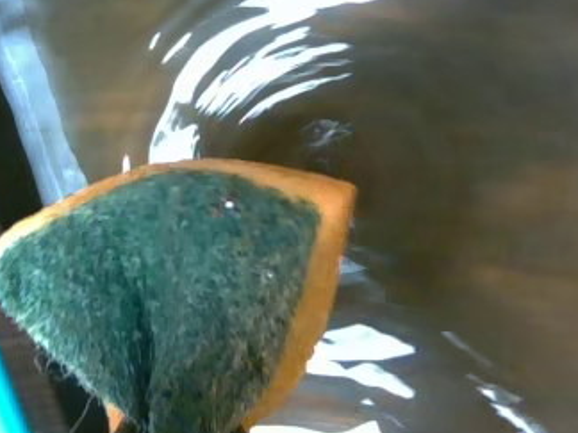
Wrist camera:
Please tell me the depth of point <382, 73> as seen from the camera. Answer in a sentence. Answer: The range from the camera to point <382, 73> is 16.0 centimetres.
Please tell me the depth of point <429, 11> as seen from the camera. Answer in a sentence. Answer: The range from the camera to point <429, 11> is 15.6 centimetres.
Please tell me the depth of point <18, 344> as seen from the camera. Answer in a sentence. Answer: The range from the camera to point <18, 344> is 18.7 centimetres.
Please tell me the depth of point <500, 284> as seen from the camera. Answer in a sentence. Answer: The range from the camera to point <500, 284> is 17.1 centimetres.
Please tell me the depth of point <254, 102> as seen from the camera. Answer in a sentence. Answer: The range from the camera to point <254, 102> is 16.4 centimetres.
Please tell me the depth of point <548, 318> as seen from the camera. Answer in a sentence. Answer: The range from the camera to point <548, 318> is 17.2 centimetres.
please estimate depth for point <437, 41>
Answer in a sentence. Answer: The range from the camera to point <437, 41> is 15.8 centimetres.
